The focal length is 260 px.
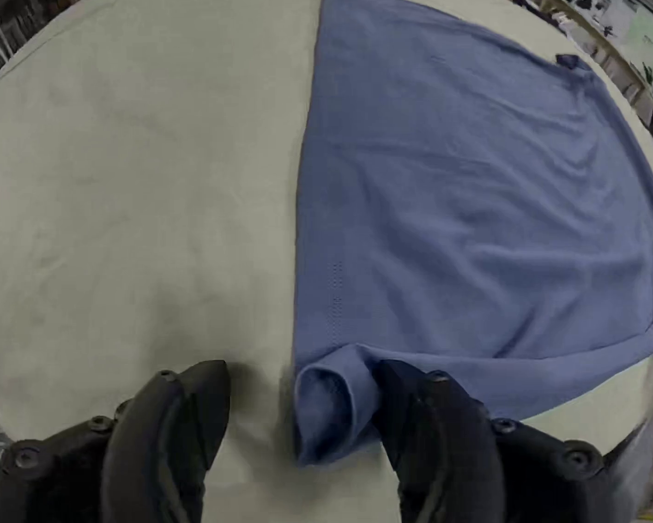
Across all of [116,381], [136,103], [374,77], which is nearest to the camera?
[116,381]

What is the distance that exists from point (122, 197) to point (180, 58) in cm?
13.4

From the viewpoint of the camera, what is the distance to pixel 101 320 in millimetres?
102

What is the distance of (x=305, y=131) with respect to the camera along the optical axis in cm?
14.5

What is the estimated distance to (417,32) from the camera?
19.1cm

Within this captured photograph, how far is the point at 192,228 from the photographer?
120mm

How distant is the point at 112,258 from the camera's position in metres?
0.11

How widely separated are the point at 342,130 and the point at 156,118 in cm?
12.3

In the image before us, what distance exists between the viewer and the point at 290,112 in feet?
0.48

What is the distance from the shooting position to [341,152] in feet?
0.48

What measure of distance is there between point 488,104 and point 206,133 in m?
0.23

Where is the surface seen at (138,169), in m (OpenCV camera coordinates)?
(-0.109, -0.053, 0.121)

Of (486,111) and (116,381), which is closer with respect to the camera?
(116,381)

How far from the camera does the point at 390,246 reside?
0.14 m

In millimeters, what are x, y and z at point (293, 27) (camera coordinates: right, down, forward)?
(-23, -211, 174)

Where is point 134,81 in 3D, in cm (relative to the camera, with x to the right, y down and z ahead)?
(-15.0, -14.3, 13.7)

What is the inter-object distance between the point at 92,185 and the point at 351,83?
0.617ft

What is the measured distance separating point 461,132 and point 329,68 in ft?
0.36

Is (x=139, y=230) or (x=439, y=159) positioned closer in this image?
(x=139, y=230)

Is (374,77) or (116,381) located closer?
(116,381)

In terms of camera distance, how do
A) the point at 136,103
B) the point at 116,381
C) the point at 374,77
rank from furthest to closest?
the point at 374,77, the point at 136,103, the point at 116,381

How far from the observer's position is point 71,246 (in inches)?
4.03

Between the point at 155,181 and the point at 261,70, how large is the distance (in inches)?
4.39
